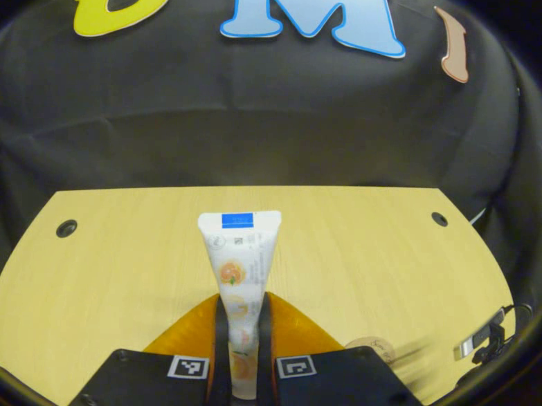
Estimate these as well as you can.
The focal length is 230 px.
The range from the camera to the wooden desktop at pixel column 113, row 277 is 10.8 in.
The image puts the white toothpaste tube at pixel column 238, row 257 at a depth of 3.6 in.
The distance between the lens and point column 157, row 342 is 2.9 in.
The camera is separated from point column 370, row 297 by 12.1 in.
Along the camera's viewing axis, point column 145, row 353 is 2.3 in out.
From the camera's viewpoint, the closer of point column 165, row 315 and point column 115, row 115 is point column 165, row 315.
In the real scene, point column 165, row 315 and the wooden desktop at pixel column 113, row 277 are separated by 4.8 in, point to point.
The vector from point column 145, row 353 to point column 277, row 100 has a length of 19.4 in.
